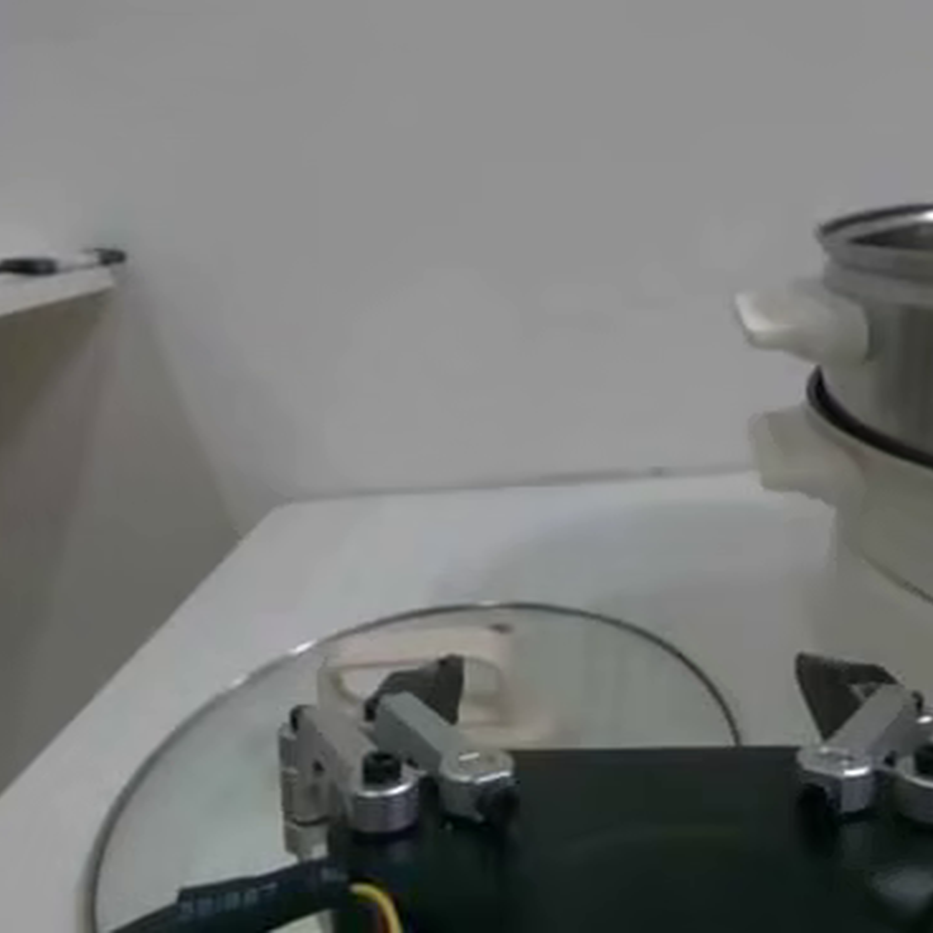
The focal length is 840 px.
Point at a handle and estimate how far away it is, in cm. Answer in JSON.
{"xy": [810, 323], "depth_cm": 31.8}
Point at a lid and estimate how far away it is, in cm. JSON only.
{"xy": [584, 680], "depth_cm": 43.6}
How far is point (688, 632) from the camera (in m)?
0.476
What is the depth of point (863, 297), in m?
0.311
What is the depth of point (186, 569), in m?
0.738
